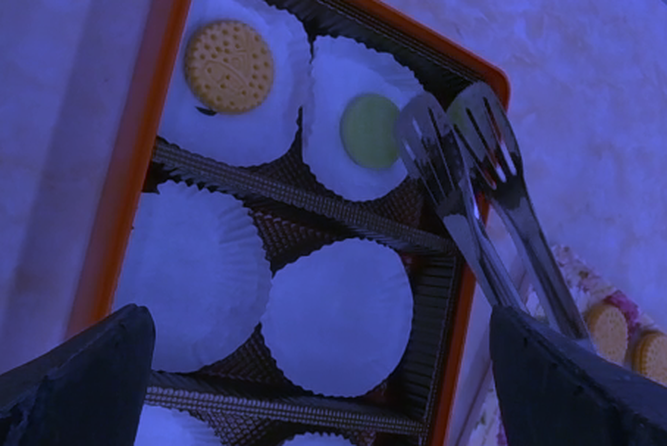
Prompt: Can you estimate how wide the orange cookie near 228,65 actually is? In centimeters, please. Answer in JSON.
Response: {"estimate_cm": 4.8}

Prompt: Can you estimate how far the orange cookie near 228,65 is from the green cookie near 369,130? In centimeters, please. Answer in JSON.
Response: {"estimate_cm": 9.6}

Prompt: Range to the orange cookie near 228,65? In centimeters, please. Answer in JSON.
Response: {"estimate_cm": 32.9}

